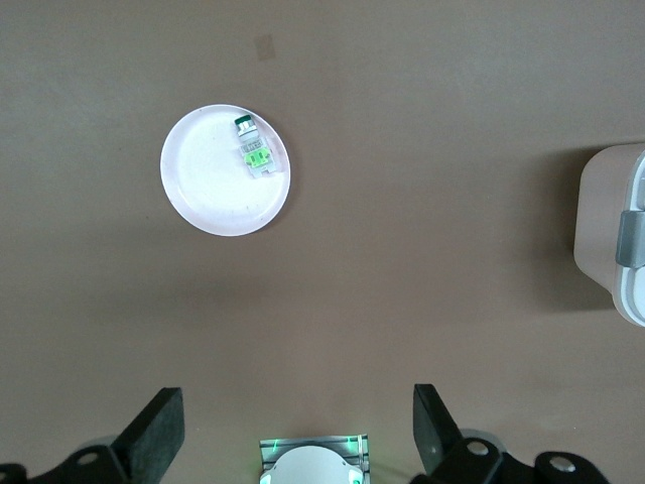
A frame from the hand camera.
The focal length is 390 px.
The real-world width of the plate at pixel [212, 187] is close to 18.4cm.
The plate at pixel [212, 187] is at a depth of 57.3cm.
